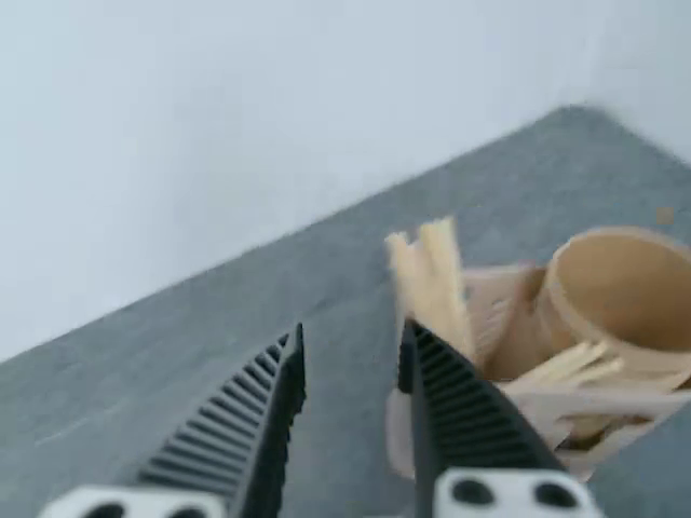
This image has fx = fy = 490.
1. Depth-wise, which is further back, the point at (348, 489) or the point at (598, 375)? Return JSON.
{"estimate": "point at (348, 489)"}
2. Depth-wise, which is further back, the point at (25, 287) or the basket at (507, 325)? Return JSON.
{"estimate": "point at (25, 287)"}
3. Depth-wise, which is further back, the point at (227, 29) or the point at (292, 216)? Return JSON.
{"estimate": "point at (292, 216)"}
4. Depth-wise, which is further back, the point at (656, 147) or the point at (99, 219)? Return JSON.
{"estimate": "point at (656, 147)"}
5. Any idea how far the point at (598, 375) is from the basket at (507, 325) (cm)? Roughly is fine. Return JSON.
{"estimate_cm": 9}
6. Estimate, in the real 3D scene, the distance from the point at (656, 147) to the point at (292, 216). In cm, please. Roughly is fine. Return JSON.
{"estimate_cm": 46}
